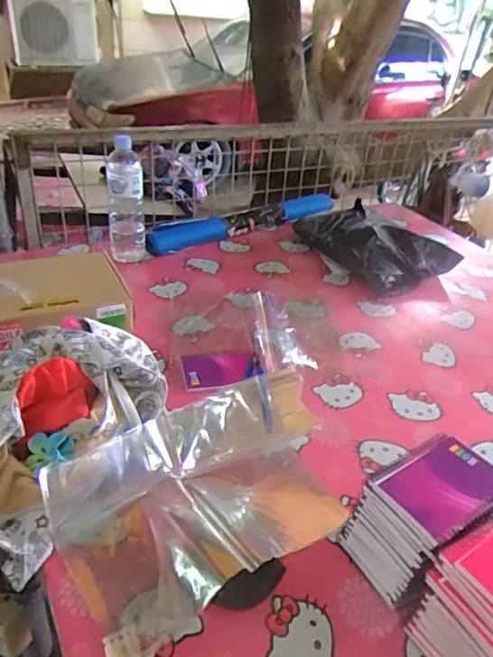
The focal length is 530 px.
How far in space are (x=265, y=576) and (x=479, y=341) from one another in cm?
66.9

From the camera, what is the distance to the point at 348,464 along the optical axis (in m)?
0.744

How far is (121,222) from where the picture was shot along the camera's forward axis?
3.867ft

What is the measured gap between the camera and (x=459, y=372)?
0.934 meters

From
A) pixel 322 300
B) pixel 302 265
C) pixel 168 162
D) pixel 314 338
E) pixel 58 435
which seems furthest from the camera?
pixel 168 162

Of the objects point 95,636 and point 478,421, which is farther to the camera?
point 478,421

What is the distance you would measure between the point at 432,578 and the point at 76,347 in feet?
1.598

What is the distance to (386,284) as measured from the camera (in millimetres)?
1136

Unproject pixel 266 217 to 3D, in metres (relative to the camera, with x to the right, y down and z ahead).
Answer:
(0.053, -0.292, 1.382)

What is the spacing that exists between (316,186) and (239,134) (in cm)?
33.2

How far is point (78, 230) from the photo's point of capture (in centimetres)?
134.7

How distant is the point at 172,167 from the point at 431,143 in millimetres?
810

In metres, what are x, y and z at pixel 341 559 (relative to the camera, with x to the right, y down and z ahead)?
(0.111, 0.270, 0.614)

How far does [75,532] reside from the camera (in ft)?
2.038

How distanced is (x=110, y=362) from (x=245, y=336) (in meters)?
0.328

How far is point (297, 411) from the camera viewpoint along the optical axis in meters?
0.800

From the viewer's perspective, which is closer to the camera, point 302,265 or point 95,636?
point 95,636

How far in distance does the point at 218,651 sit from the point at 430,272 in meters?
0.922

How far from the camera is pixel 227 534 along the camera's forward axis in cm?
63.3

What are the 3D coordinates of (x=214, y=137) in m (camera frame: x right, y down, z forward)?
(-0.081, -0.481, 1.327)

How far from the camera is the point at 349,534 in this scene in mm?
604

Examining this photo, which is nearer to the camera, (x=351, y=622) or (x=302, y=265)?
(x=351, y=622)

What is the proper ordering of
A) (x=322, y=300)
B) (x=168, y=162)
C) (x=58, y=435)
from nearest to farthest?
(x=58, y=435) < (x=322, y=300) < (x=168, y=162)
